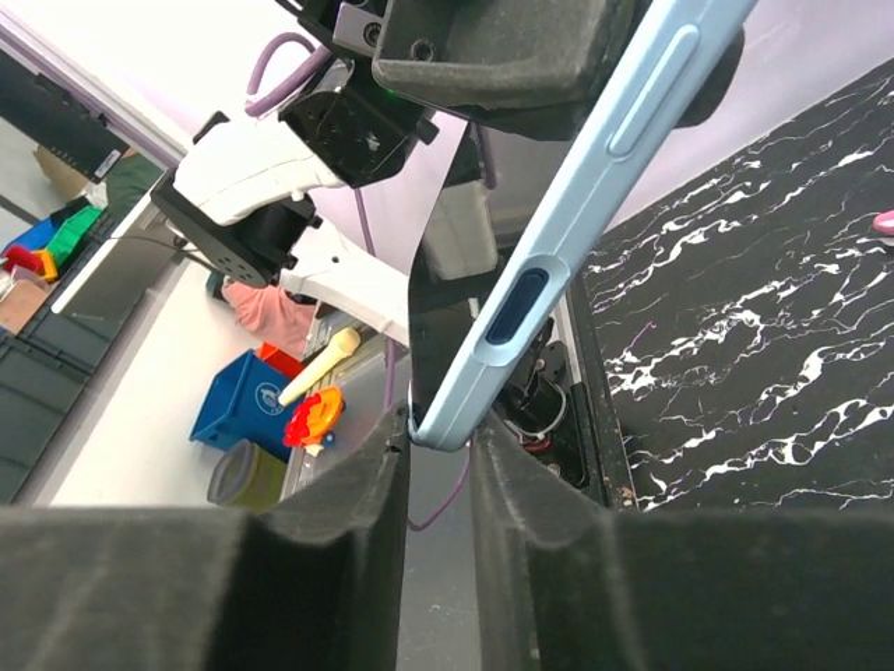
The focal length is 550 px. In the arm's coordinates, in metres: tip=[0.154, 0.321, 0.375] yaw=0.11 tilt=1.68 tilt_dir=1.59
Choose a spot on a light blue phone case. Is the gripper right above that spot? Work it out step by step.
Light blue phone case: at (680, 38)
Where the gripper would land: below the picture
Error right in the picture ≈ 0.086 m
Error up in the picture ≈ -0.022 m (measured in the arm's xy plane; from this camera angle, the point appears above the landing spot)
Picture right, in the arm's axes = (cos(yaw), sin(yaw)) = (cos(0.11), sin(0.11)) = (0.994, 0.110)
Picture up, in the arm's axes = (-sin(yaw), cos(yaw)) = (-0.110, 0.994)
Move = error right * picture right + error up * picture up = 0.086 * (0.994, 0.110) + (-0.022) * (-0.110, 0.994) = (0.088, -0.012) m
New position = tip + move = (0.154, 0.321) + (0.088, -0.012) = (0.242, 0.309) m
Distance to move = sqrt(0.088^2 + (-0.012)^2) = 0.089 m
Lined up (within 0.02 m)? 0.089 >= 0.02, so no
